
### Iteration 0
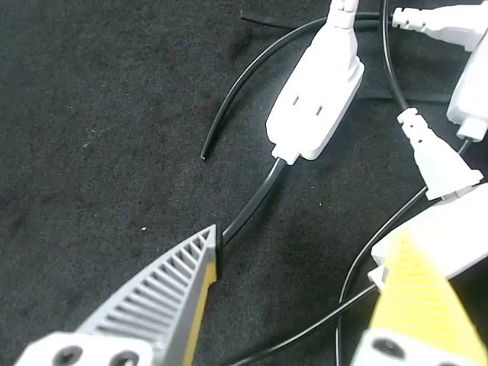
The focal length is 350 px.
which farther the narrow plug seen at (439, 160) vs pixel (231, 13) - pixel (231, 13)
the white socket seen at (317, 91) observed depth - 16.0 centimeters
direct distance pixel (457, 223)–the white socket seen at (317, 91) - 7.8 centimeters

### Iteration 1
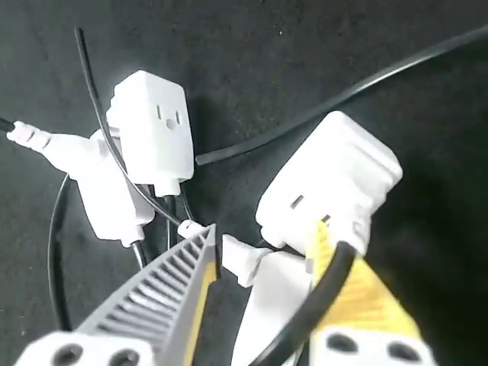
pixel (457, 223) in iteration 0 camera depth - 13.1 centimeters
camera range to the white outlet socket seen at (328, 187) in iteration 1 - 11.5 centimeters
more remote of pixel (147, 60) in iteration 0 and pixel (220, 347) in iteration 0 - pixel (147, 60) in iteration 0
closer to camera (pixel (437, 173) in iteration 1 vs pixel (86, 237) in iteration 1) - pixel (437, 173) in iteration 1
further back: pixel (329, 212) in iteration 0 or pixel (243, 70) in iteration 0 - pixel (243, 70) in iteration 0
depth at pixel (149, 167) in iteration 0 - 19.0 centimeters
